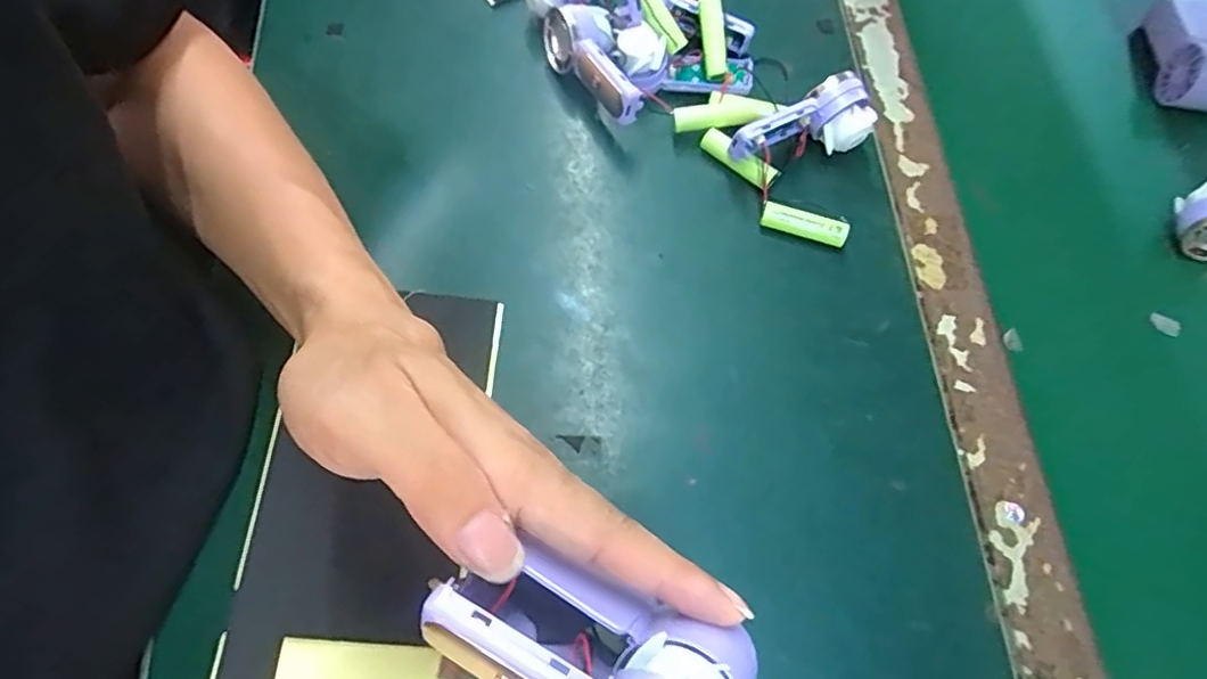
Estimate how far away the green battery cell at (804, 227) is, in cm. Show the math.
Endpoints: (761, 213), (848, 237)
Actual size ≈ 5.3 cm
Size in the image = sqrt((848 - 761)^2 + (237 - 213)^2) = 90 px
Focal length ≈ 660 px
Distance = focal length * actual size / size in the image = 660 * 5.3 / 90 = 38.9 cm
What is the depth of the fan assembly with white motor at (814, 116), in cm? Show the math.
Endpoints: (730, 157), (862, 81)
Actual size ≈ 9.1 cm
Size in the image = sqrt((862 - 730)^2 + (157 - 81)^2) = 152 px
Distance = focal length * actual size / size in the image = 660 * 9.1 / 152 = 39.5 cm
